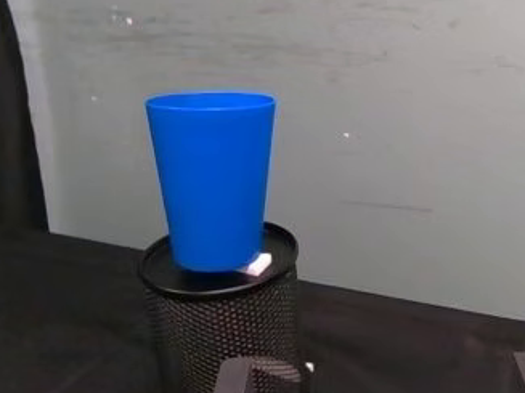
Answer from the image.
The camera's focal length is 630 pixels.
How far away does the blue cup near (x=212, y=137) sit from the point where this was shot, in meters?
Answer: 0.271
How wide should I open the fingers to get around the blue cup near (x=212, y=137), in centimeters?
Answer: 4.8
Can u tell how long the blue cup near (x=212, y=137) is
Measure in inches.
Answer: 3.5
